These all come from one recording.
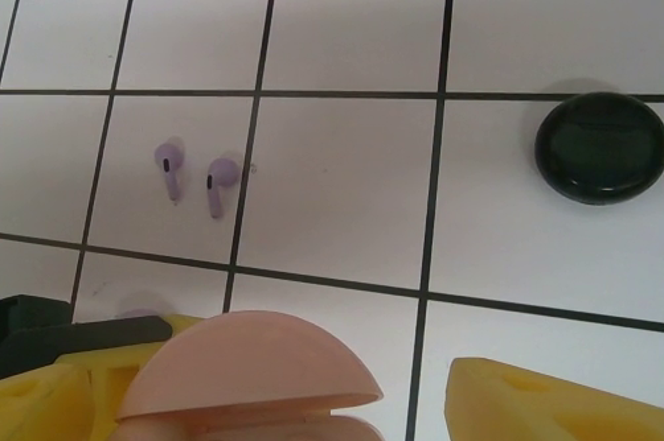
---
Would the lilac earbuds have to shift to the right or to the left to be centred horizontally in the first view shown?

Right

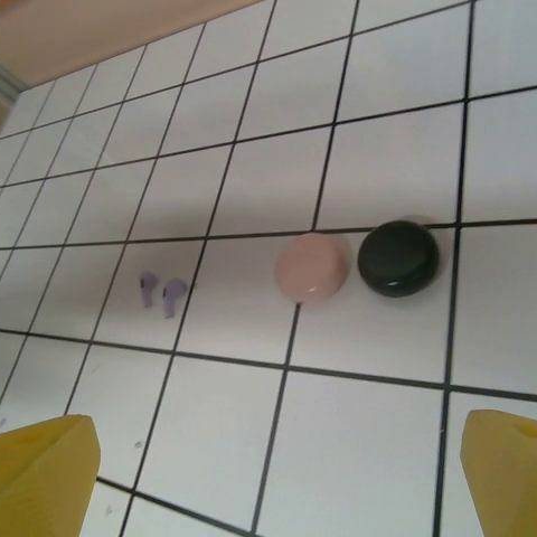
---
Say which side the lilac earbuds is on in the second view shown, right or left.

Left

